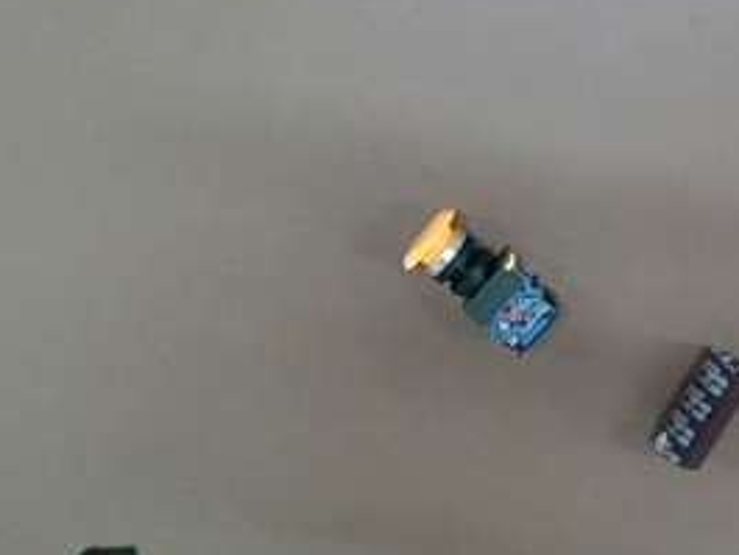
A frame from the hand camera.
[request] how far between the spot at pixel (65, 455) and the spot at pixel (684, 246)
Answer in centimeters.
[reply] ~37 centimetres
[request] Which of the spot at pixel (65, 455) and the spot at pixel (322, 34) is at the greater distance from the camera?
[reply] the spot at pixel (65, 455)
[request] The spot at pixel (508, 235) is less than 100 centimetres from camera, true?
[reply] yep
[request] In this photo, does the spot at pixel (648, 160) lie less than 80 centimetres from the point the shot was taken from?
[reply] yep
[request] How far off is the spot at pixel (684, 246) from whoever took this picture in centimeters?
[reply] ~56 centimetres
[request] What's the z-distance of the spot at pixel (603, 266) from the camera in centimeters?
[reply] ~57 centimetres
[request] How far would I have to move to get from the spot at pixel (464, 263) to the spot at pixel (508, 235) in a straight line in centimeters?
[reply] ~3 centimetres
